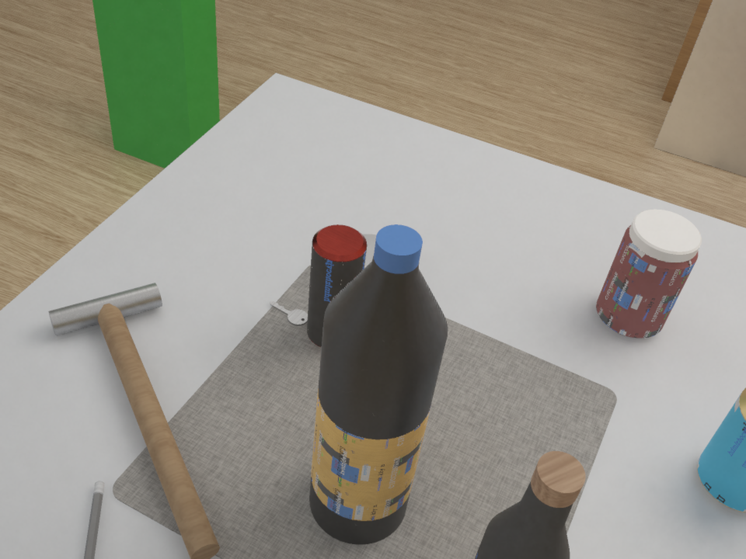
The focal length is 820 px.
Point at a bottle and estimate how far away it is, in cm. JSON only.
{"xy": [375, 391], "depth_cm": 55.9}
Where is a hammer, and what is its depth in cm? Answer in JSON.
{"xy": [144, 404], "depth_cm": 75.7}
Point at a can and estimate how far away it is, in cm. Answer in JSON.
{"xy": [332, 271], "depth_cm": 77.9}
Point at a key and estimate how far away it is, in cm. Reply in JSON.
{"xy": [293, 314], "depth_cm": 88.8}
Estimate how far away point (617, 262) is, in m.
0.883
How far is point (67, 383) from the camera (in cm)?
79.9
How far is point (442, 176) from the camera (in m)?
1.106
